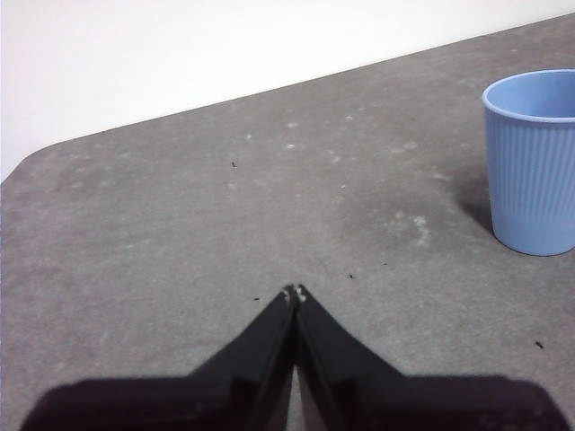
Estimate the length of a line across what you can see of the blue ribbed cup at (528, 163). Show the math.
Physical size ~ 12.5 cm
Opposite edges: (528, 73), (528, 253)
Size in the image = 253 - 73 = 180 px
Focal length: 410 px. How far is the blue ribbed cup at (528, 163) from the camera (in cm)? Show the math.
Distance = focal length * physical size / size in the image = 410 * 12.5 / 180 = 28.5 cm
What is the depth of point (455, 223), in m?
0.33
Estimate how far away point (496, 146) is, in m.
0.26
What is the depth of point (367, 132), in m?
0.51
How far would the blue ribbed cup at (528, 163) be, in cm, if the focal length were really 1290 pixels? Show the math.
Distance = focal length * physical size / size in the image = 1290 * 12.5 / 180 = 89.6 cm
